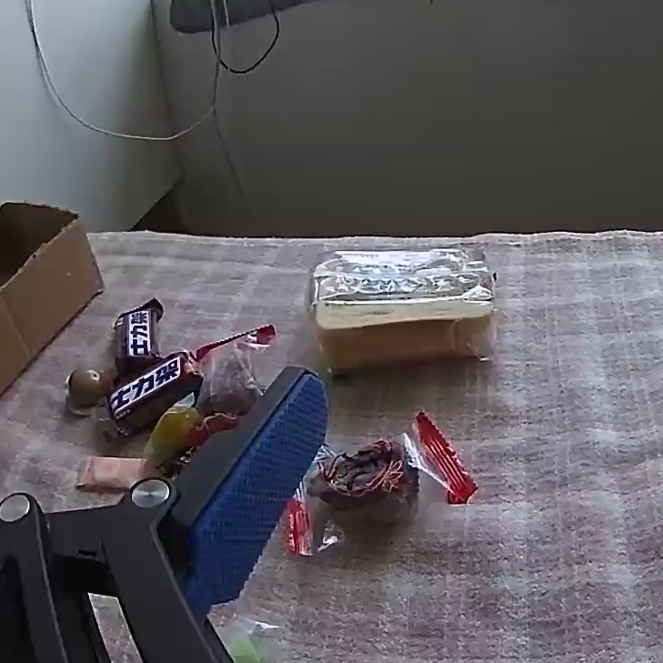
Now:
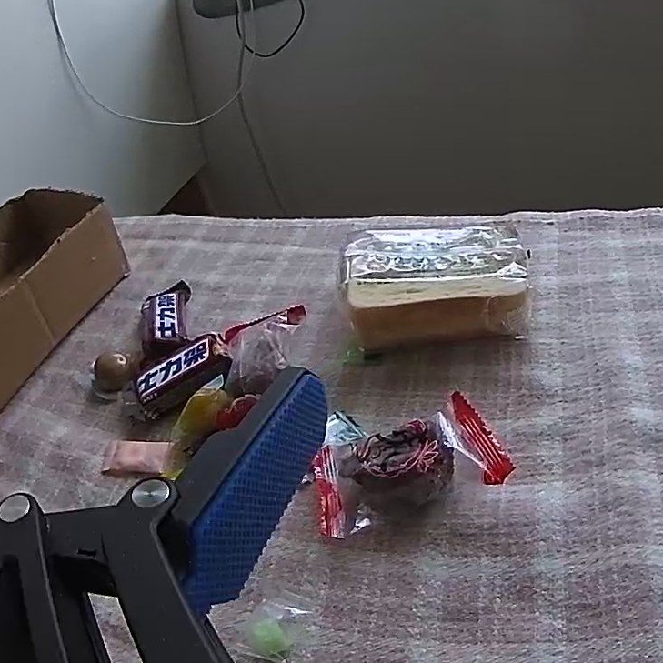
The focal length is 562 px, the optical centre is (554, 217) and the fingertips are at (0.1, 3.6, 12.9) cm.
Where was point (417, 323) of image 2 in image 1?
[384, 344]
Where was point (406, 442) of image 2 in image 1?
[371, 462]
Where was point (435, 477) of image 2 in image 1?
[400, 497]
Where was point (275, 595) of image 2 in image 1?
[246, 610]
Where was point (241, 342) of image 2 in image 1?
[212, 361]
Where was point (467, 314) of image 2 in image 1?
[434, 336]
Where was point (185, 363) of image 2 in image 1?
[157, 380]
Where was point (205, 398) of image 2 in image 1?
[177, 416]
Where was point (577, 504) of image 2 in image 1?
[540, 524]
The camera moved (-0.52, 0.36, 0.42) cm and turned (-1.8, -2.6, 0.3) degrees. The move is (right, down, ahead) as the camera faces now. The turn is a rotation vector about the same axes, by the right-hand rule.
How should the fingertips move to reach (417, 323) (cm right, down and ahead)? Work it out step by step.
In image 1: (384, 344)
Lens distortion: small
Without the rotation = (384, 344) rotated by (1.8, 2.6, -0.3) degrees = (413, 325)
Disparity in x = 413 − 417 = -4 px, too small to triangulate
Depth by eye ≈ 29.4 cm
Right of the camera ≈ -7.4 cm
Down from the camera ≈ 5.7 cm
Offset = (right, down, depth) − fingertips = (-7.4, 5.7, 29.4) − (0.1, 3.6, 12.9) = (-7.5, 2.1, 16.5) cm
Is that point where the fingertips would close? no
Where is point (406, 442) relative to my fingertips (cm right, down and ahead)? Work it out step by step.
In image 1: (371, 462)
Lens distortion: too large to triangulate
Depth by eye ≈ 21.8 cm
Right of the camera ≈ -6.3 cm
Down from the camera ≈ 9.5 cm
Offset = (right, down, depth) − fingertips = (-6.3, 9.5, 21.8) − (0.1, 3.6, 12.9) = (-6.4, 5.9, 8.9) cm
Is that point where the fingertips would close? no
